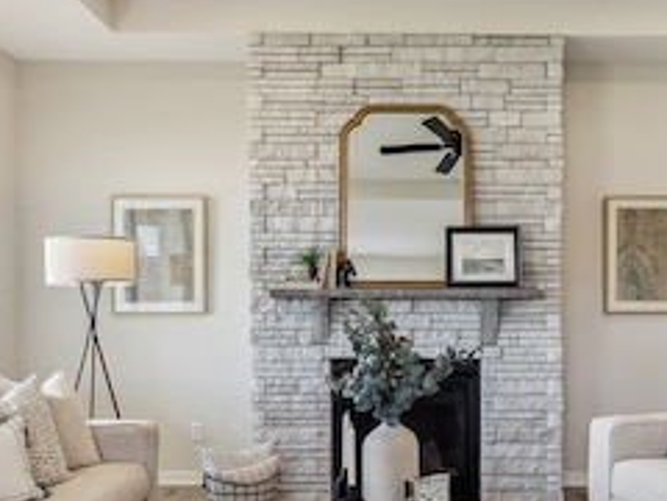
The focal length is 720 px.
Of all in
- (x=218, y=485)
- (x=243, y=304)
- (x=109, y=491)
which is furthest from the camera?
(x=243, y=304)

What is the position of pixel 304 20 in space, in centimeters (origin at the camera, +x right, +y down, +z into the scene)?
(-12, -124, 415)

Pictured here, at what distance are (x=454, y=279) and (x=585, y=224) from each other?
0.95 metres

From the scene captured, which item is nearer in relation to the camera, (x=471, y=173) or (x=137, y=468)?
(x=137, y=468)

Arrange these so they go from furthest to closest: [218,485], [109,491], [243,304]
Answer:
[243,304] > [218,485] > [109,491]

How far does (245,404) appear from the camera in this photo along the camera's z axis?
14.8 feet

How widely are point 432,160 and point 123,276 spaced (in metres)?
1.74

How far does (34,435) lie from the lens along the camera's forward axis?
2.93 m

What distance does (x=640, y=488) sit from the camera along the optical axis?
2818 mm

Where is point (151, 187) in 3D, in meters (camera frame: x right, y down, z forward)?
(-1.07, -0.36, 4.69)

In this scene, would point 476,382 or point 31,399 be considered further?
point 476,382

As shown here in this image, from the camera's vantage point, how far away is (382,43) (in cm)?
412

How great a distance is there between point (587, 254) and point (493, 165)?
0.84m

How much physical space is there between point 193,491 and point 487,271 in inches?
85.9

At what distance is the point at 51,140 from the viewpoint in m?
4.81

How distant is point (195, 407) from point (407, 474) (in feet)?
8.15

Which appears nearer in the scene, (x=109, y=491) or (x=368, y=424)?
(x=109, y=491)

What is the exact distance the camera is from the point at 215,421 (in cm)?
452

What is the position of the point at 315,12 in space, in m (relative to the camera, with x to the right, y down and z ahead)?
(-0.06, -1.29, 4.13)

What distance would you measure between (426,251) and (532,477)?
1.40m

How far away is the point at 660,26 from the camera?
3839mm

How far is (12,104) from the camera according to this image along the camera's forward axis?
15.8 feet

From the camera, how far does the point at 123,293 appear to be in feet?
15.2
